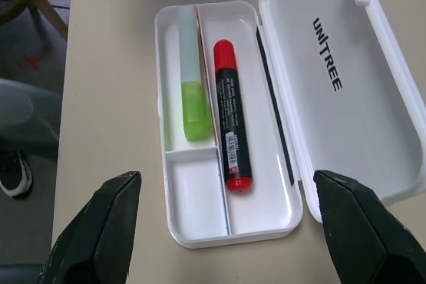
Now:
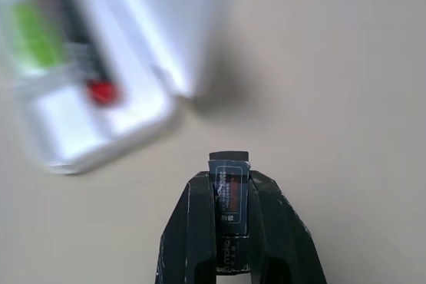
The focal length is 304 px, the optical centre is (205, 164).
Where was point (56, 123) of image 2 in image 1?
[188, 194]
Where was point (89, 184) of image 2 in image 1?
[198, 264]
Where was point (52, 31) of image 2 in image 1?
[212, 111]
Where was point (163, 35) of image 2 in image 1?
[313, 153]
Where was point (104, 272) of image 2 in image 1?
out of view
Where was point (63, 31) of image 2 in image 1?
[221, 114]
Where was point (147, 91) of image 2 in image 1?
[278, 195]
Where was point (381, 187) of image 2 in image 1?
out of view
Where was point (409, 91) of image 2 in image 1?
out of view
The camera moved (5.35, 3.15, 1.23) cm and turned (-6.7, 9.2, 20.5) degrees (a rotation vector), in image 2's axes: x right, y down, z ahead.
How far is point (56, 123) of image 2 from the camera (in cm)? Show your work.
Match in image 1: (188, 194)
Lens distortion: small
Corrected for the turn = (188, 194) rotated by (6.7, -9.2, -20.5) degrees = (145, 172)
Parallax in x = 145 − 56 = 89 px
Pixels from centre = 145 − 205 = -60 px
Depth = (focal length × move right − pixels from centre × move ahead) ÷ parallax = (304 × 5.35 − (-60) × 1.23) ÷ 89 = (1626.4 − (-73.8)) ÷ 89 = 1700.2 ÷ 89 = 19.1 cm
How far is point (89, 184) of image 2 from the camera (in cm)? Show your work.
Match in image 1: (198, 264)
Lens distortion: small
Corrected for the turn = (198, 264) rotated by (6.7, -9.2, -20.5) degrees = (179, 232)
Parallax in x = 179 − 89 = 90 px
Pixels from centre = 179 − 205 = -26 px
Depth = (focal length × move right − pixels from centre × move ahead) ÷ parallax = (304 × 5.35 − (-26) × 1.23) ÷ 90 = (1626.4 − (-31.98)) ÷ 90 = 1658.38 ÷ 90 = 18.4 cm
